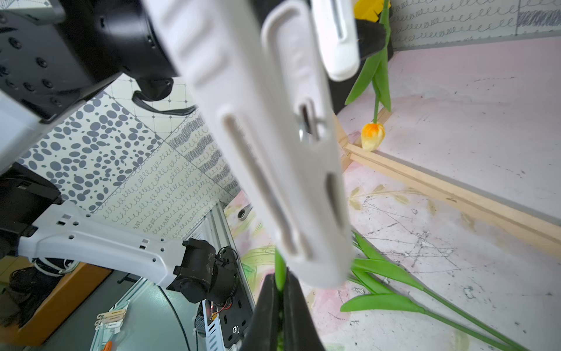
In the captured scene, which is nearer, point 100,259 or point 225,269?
point 100,259

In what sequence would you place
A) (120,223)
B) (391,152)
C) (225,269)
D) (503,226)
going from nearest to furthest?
(503,226) → (391,152) → (225,269) → (120,223)

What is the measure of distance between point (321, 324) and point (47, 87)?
0.40 m

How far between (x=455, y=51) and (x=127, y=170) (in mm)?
876

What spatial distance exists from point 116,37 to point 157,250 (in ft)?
1.00

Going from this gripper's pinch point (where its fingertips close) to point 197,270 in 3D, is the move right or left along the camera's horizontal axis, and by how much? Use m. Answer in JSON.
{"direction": "left", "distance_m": 0.147}

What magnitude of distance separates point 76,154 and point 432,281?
0.76 meters

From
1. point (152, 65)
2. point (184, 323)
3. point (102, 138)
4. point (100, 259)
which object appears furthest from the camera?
point (102, 138)

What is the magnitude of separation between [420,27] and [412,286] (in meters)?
0.61

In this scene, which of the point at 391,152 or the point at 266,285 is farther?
the point at 391,152

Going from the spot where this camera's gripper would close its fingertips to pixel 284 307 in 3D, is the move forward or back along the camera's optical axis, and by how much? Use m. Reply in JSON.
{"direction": "back", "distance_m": 0.022}

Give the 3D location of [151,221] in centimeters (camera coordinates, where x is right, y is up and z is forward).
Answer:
(-40.4, -15.0, 62.8)

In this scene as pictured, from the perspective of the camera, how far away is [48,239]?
0.26 metres

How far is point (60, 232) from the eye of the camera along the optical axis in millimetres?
267

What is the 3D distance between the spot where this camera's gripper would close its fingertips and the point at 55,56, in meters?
0.20

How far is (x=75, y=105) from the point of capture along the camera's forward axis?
16.0 centimetres

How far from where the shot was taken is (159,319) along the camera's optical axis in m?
0.53

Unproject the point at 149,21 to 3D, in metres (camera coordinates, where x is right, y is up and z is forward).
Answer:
(-0.088, 0.095, 0.134)

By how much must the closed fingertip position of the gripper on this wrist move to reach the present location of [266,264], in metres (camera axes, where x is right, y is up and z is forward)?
(-0.026, -0.139, 0.334)

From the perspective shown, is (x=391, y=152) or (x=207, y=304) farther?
(x=207, y=304)

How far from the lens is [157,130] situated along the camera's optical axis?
54.2 centimetres

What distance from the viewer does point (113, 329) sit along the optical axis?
59.4 cm

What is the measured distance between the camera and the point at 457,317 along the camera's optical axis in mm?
228

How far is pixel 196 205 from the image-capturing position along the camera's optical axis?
2.207ft

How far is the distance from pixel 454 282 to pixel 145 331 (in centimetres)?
70.4

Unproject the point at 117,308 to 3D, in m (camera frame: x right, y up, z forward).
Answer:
(-0.537, -0.429, 0.657)

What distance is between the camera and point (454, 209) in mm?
288
